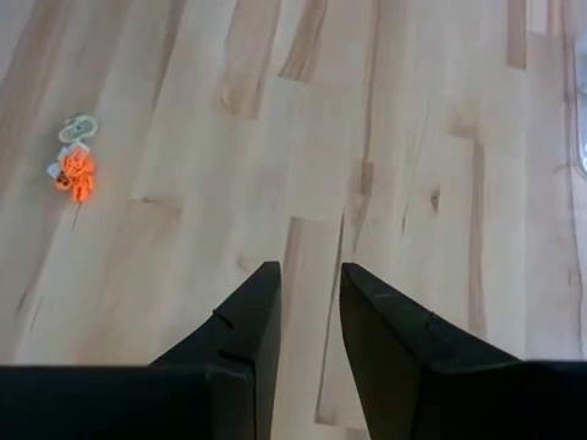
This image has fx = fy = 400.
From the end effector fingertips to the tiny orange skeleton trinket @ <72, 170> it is 256 millimeters.
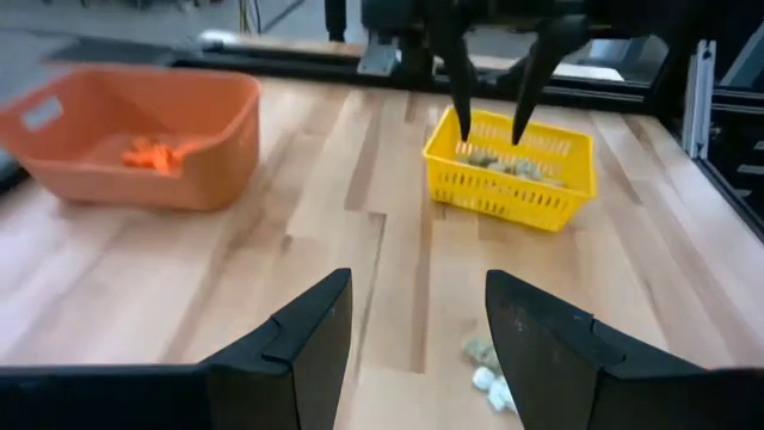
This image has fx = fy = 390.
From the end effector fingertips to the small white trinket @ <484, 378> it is 169 millimeters.
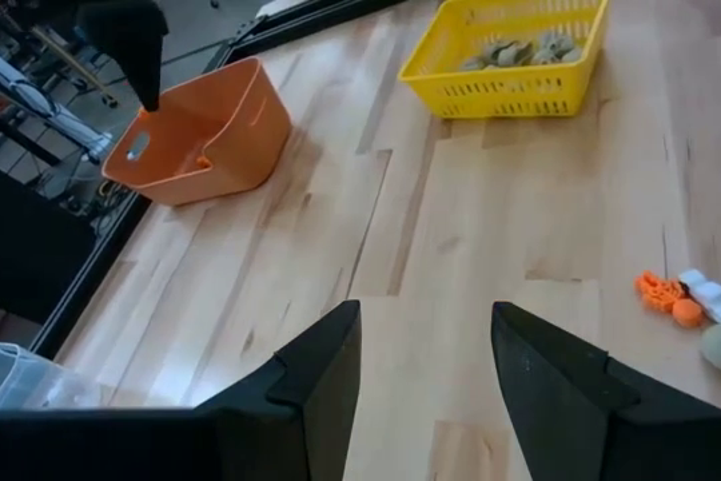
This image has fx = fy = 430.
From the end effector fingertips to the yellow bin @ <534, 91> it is 267 millimeters.
